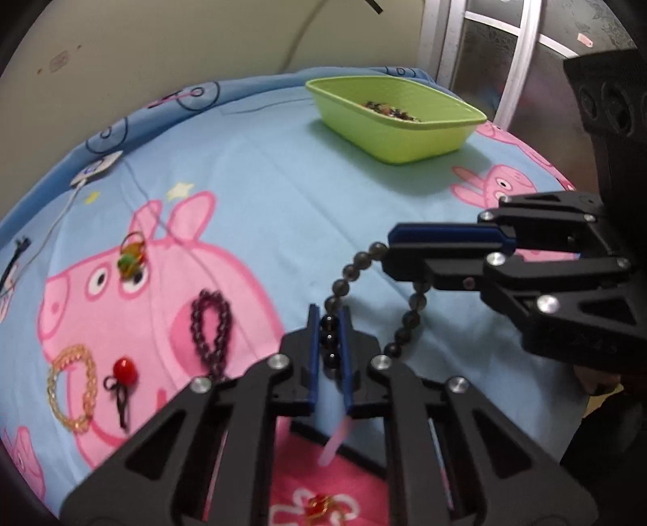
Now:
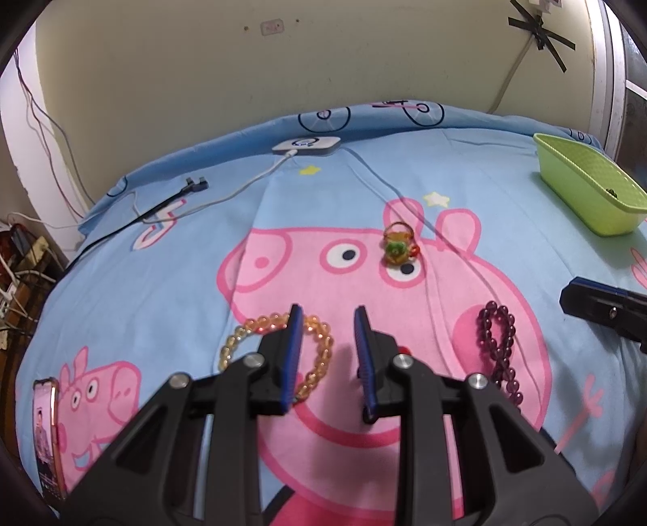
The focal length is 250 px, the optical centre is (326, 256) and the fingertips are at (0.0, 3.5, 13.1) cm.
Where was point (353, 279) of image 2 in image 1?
[102, 302]
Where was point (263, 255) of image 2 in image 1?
[55, 301]
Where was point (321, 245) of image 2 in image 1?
[86, 276]
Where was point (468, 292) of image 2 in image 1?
[187, 285]
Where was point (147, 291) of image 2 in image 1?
out of view
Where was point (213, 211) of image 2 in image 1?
[32, 268]
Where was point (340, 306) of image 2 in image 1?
[95, 330]
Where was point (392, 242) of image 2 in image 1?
[121, 257]
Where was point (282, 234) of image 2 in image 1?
[65, 275]
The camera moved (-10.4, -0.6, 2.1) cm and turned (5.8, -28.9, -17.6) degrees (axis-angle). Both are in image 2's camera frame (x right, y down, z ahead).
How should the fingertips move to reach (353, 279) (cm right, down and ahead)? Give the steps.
Match in image 1: (102, 302)
Lens distortion: too large to triangulate
Depth ≈ 16.2 cm
Right of the camera = (x - centre x) × depth / focal length = (353 - 326) × 16.2 / 250 = 1.7 cm
Down from the camera = (y - centre y) × depth / focal length = (279 - 256) × 16.2 / 250 = 1.5 cm
Offset = (right, down, depth) - fingertips = (1.7, 1.5, 16.2) - (0.0, 3.5, 13.1) = (1.7, -2.0, 3.1) cm
Between the fingers? no
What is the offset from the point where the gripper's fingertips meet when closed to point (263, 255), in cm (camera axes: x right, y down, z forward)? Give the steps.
Match in image 1: (55, 301)
Lens distortion: too large to triangulate
Depth ≈ 18.9 cm
Right of the camera = (x - centre x) × depth / focal length = (263 - 326) × 18.9 / 250 = -4.8 cm
Down from the camera = (y - centre y) × depth / focal length = (255 - 256) × 18.9 / 250 = -0.1 cm
Offset = (right, down, depth) - fingertips = (-4.8, -0.1, 18.9) - (0.0, 3.5, 13.1) = (-4.8, -3.6, 5.8) cm
Between the fingers? no
